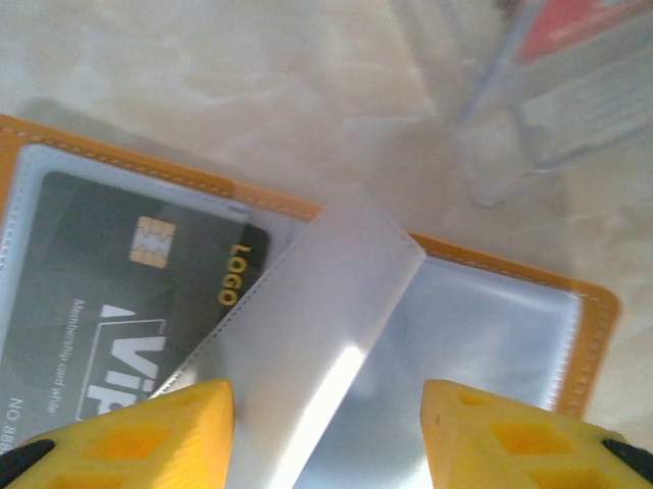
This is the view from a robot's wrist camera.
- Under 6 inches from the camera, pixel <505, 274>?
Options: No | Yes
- Yes
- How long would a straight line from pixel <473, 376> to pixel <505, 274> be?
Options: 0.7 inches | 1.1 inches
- 1.1 inches
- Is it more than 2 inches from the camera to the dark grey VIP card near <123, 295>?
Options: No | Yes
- Yes
